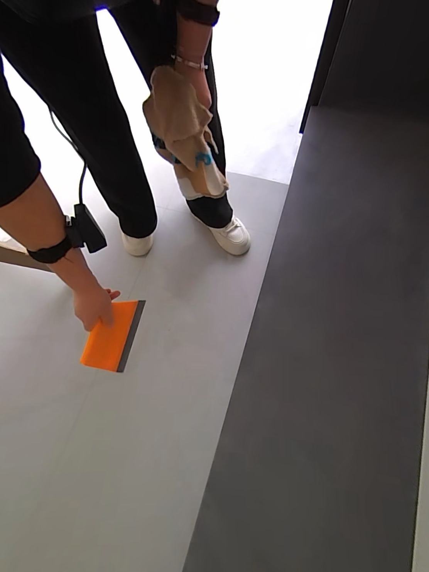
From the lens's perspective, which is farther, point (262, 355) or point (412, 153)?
point (412, 153)

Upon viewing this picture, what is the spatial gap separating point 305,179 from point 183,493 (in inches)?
36.26

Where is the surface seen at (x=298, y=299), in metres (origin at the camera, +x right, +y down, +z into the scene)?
(0.181, 0.030, 0.610)

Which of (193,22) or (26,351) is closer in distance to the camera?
(193,22)

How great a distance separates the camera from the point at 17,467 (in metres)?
1.038

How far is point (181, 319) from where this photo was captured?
97.5 centimetres

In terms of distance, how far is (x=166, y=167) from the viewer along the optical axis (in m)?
1.008

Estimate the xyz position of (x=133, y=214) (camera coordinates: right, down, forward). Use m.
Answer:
(-0.262, -0.233, 0.910)

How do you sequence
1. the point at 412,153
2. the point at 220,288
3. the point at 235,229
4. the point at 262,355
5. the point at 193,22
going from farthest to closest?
1. the point at 220,288
2. the point at 235,229
3. the point at 412,153
4. the point at 262,355
5. the point at 193,22

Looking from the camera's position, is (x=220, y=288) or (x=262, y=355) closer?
(x=262, y=355)

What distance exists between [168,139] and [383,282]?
0.523 meters

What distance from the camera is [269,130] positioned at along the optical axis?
107.7cm

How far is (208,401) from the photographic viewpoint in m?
0.884

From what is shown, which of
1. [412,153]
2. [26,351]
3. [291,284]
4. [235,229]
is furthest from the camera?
[26,351]

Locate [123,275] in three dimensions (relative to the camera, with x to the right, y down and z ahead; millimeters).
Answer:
(-304, -35, 936)

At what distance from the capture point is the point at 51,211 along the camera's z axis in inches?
15.45

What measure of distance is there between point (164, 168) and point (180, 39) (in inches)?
22.67

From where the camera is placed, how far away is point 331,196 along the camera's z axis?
67.6cm

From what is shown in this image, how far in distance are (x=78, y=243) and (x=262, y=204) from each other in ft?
2.705

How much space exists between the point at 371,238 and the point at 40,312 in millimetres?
1281

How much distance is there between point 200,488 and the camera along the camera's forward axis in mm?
798

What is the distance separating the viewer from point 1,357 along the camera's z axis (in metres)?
1.142

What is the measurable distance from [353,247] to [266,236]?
17.81 inches
